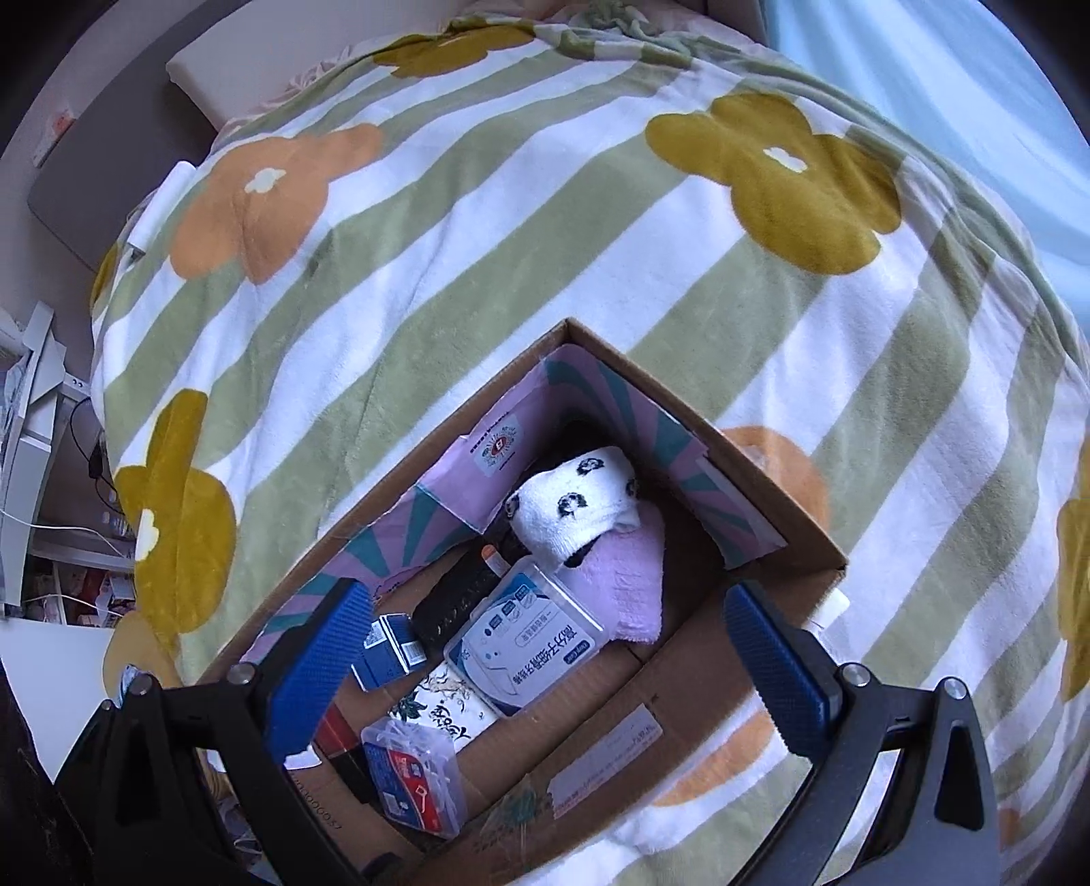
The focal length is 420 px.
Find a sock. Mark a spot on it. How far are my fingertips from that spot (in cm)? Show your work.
Where the fingertips would meet: at (549, 580), depth: about 12.9 cm
Sock: at (562, 509), depth: about 18.1 cm
Forward = object depth - fingertip depth = 18.1 - 12.9 = 5.2 cm
Right of the fingertips: about 0.6 cm
Down from the fingertips: about -1.7 cm
Distance = sqrt(forward^2 + right^2 + down^2) = sqrt(5.2^2 + 0.6^2 + (-1.7)^2) = 5.5 cm
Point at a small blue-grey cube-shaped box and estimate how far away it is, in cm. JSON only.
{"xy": [392, 653], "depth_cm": 20.9}
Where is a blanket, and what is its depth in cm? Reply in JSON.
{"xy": [486, 182], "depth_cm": 30.5}
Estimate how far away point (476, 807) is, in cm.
20.2
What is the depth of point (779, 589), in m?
0.165
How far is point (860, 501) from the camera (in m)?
0.225
